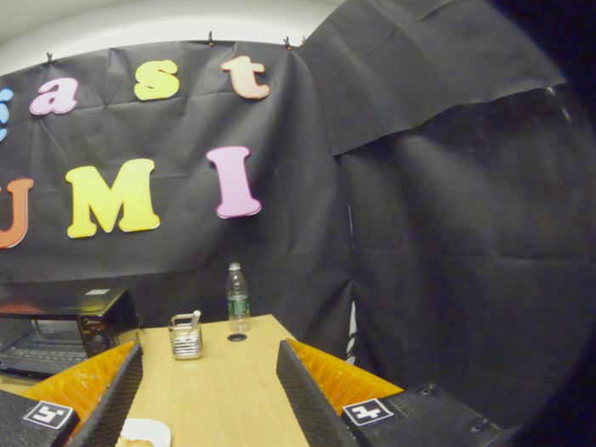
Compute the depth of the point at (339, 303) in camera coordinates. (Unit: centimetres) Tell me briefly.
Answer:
It's 106.9 centimetres away.
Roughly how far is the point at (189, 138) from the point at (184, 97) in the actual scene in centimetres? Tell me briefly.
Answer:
About 24.3 centimetres apart.
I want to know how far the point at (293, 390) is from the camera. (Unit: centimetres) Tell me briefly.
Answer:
11.2 centimetres from the camera.
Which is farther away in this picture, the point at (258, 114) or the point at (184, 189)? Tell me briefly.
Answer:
The point at (258, 114) lies farther out.
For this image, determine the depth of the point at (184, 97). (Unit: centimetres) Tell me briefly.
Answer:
Approximately 99.5 centimetres.
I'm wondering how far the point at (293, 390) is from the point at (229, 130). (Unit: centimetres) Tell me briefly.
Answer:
Looks like 110.7 centimetres.
